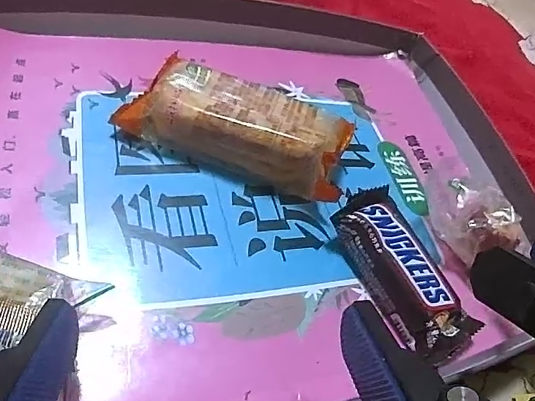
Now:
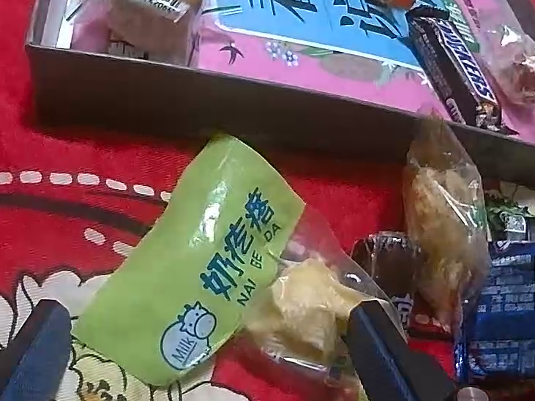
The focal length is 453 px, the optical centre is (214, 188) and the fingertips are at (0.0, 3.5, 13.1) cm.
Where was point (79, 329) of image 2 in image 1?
out of view
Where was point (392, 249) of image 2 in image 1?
out of view
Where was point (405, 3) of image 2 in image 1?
[330, 195]
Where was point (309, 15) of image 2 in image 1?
[208, 253]
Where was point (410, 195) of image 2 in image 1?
out of view
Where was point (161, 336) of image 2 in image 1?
out of view
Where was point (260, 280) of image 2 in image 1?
out of view
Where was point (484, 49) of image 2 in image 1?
[436, 211]
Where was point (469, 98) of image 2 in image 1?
[417, 313]
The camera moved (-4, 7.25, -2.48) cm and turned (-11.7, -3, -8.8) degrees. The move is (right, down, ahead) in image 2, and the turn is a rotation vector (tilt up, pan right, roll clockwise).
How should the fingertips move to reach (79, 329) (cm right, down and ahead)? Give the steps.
Same point in image 1: out of view, so can't triangulate
Depth by eye ≈ 11.3 cm
Right of the camera ≈ -3.6 cm
Down from the camera ≈ 3.8 cm
Offset = (right, down, depth) - fingertips = (-3.6, 3.8, 11.3) - (0.0, 3.5, 13.1) = (-3.6, 0.3, -1.8) cm
Between the fingers? maybe
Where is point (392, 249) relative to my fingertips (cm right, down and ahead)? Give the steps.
Same point in image 1: out of view, so can't triangulate
Depth by eye ≈ 14.0 cm
Right of the camera ≈ 5.9 cm
Down from the camera ≈ 2.0 cm
Offset = (right, down, depth) - fingertips = (5.9, 2.0, 14.0) - (0.0, 3.5, 13.1) = (5.9, -1.5, 0.9) cm
Between the fingers? no
